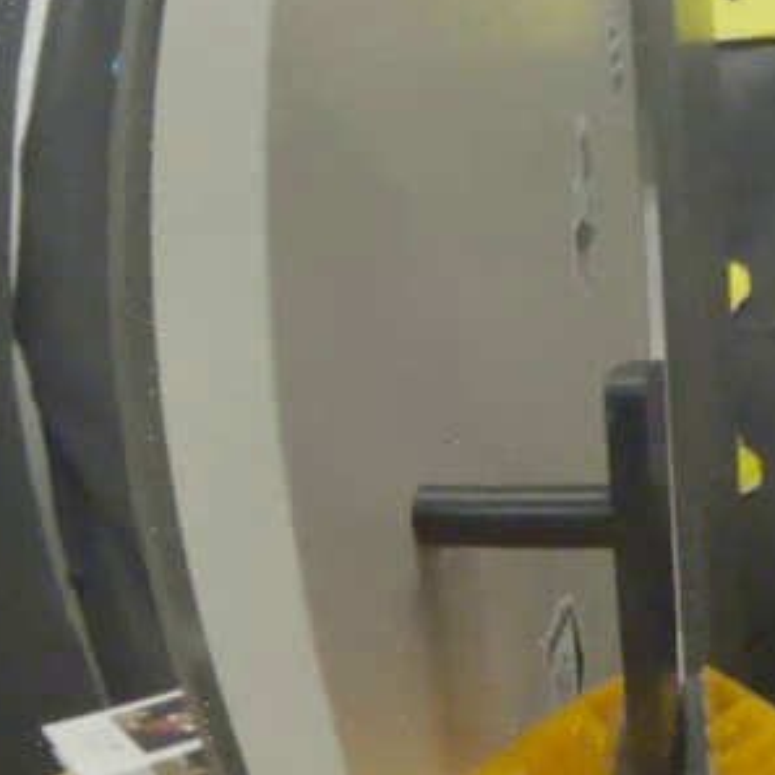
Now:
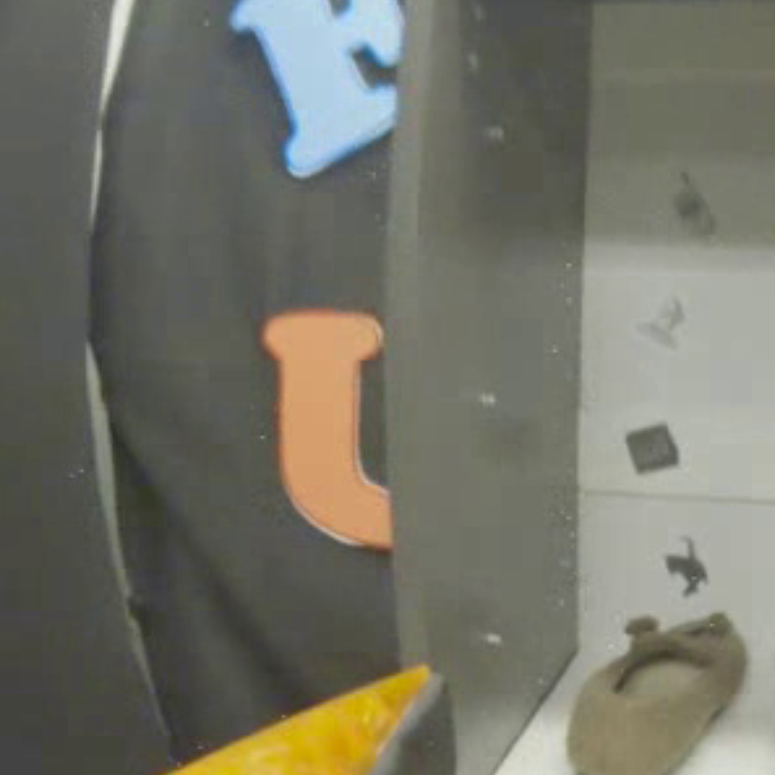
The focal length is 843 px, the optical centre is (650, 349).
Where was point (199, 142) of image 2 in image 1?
[96, 172]
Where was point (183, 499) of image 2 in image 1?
[98, 477]
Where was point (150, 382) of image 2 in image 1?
[66, 378]
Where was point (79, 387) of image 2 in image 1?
[10, 387]
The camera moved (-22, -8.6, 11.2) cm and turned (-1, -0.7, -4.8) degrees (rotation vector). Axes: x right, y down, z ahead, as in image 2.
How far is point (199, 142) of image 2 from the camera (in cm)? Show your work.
Match in image 1: (96, 172)
Lens distortion: too large to triangulate
Estimated depth ~ 90.3 cm
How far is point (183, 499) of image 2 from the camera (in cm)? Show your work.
Match in image 1: (98, 477)
Lens distortion: too large to triangulate
Estimated depth ~ 90.5 cm
